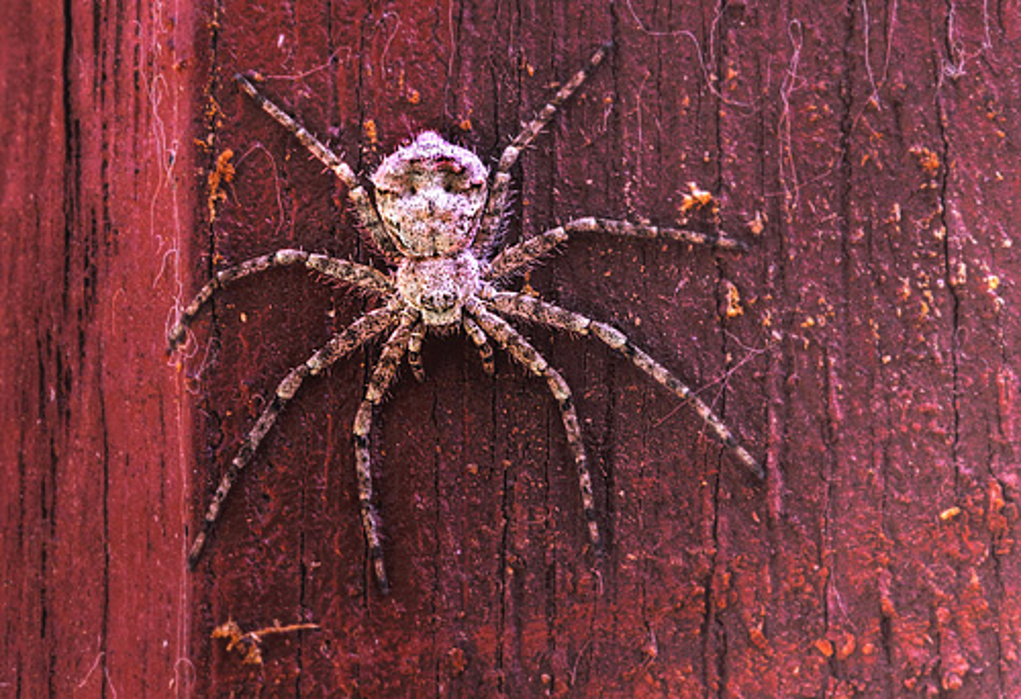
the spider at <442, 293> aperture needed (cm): 2.0
